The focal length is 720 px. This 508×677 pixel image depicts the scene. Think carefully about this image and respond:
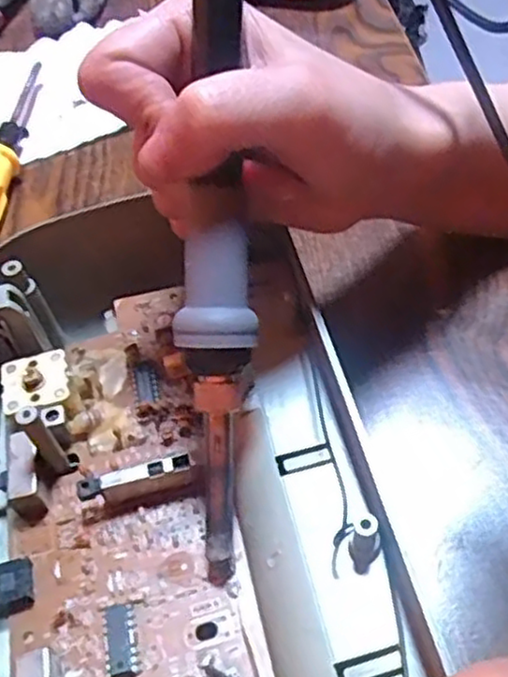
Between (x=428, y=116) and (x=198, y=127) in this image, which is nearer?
(x=198, y=127)

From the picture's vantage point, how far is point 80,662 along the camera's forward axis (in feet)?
0.656

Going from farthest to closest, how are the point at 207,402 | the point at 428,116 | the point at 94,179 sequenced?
the point at 94,179 > the point at 428,116 > the point at 207,402

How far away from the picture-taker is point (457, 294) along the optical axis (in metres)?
0.296

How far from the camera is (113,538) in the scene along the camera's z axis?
222 millimetres

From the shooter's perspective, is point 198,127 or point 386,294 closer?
point 198,127

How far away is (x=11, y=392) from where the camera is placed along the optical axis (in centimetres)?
24.2

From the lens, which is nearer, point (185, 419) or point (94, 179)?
point (185, 419)

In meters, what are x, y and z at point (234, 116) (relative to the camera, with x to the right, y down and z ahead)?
(-0.005, -0.056, 0.181)

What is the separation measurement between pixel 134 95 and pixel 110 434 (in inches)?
4.26

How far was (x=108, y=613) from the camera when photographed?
8.07 inches

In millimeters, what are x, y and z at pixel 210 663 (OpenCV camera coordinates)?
(-11, 88, 195)

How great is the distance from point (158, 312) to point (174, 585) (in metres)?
0.104

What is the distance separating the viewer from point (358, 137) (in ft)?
0.665

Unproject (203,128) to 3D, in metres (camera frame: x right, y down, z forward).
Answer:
(-0.012, -0.052, 0.181)

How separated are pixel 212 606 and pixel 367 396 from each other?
104mm

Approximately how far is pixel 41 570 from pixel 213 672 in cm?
6.0

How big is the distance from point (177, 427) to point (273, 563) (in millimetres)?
64

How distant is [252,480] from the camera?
0.213 m

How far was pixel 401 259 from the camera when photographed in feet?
1.009

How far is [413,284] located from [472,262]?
29mm

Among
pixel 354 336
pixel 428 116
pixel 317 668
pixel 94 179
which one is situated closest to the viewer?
pixel 317 668

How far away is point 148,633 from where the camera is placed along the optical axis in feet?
0.665
